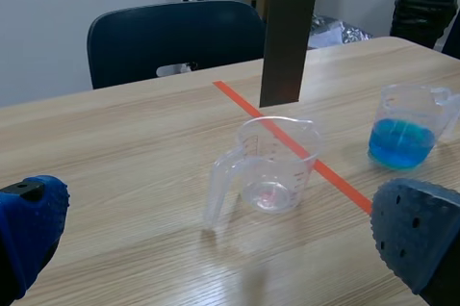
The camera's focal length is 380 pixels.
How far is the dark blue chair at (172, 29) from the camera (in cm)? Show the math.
True span ≈ 12.1 cm
Endpoints: (168, 4), (179, 62)
Span in the image = √((179 − 168)² + (62 − 4)²) = 59 px
Depth = focal length × true span ÷ span in the image = 380 × 12.1 ÷ 59 = 77.9 cm
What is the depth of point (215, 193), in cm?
41.1
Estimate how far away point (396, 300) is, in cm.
35.1
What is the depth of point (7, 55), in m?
1.01
